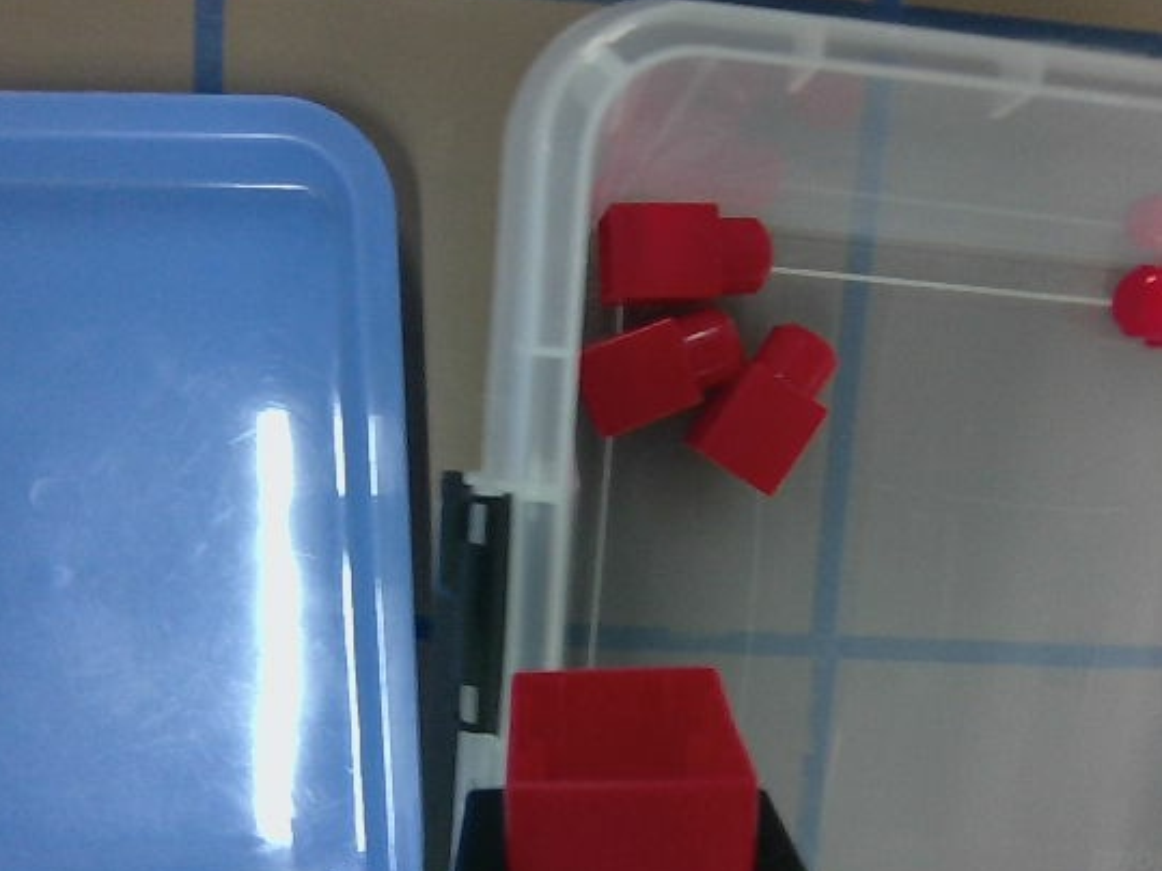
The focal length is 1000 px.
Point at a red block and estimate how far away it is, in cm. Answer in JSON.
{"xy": [630, 798], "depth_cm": 12.2}
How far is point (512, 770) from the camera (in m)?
0.128
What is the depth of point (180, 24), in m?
0.339
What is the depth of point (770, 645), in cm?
39.3
